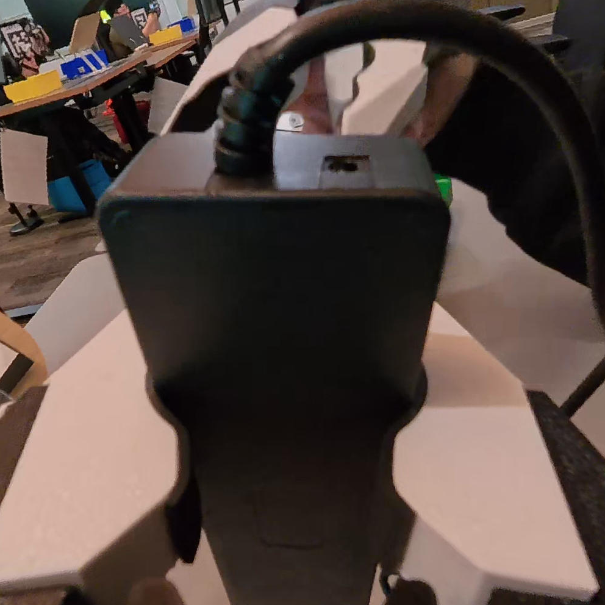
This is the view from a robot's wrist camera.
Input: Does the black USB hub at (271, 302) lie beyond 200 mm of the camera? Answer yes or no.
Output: No.
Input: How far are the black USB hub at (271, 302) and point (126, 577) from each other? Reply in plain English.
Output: Roughly 43 mm.
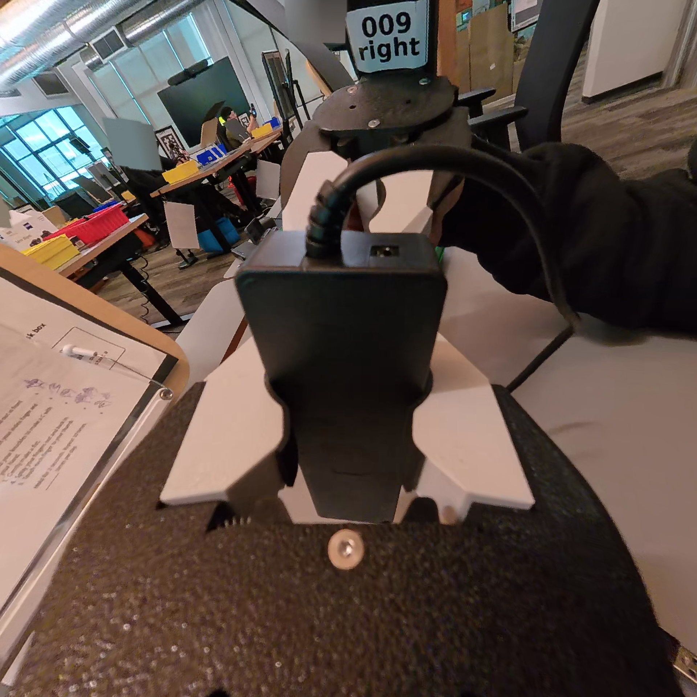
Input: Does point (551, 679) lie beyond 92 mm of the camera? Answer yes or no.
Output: No.
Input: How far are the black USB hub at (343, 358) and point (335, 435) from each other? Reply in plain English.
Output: Roughly 35 mm.
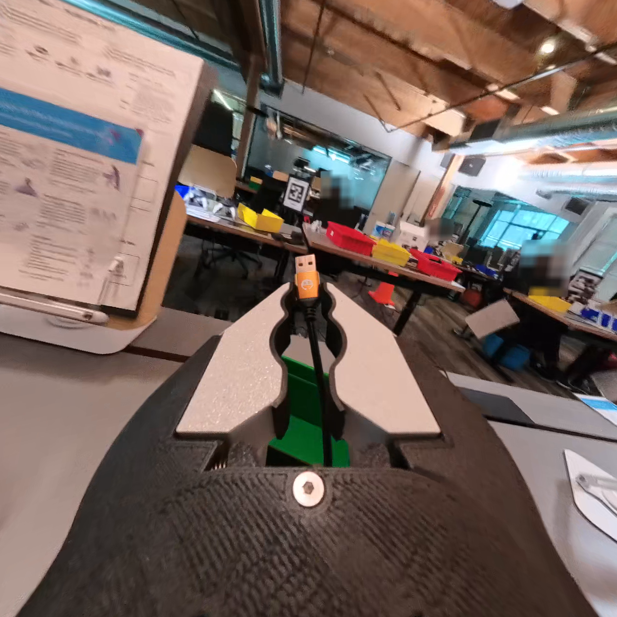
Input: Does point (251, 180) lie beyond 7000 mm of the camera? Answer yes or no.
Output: No.
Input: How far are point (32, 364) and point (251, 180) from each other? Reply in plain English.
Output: Roughly 3732 mm.
